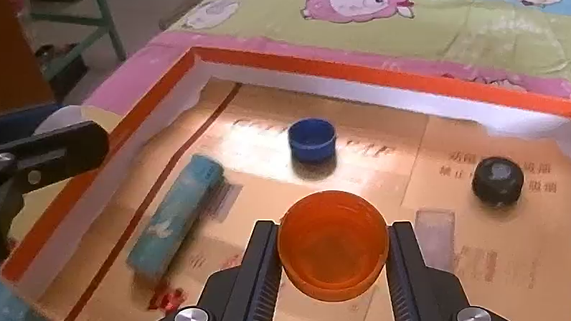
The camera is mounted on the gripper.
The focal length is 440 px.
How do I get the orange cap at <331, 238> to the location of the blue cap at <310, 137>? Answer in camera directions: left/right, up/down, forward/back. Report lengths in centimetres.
Left: 1.5 cm, up: 2.0 cm, forward: 16.6 cm.
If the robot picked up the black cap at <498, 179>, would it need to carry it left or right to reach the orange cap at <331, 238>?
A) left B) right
A) left
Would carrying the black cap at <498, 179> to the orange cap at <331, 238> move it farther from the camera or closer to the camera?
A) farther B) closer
B) closer
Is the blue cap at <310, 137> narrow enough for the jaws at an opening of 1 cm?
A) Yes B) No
B) No
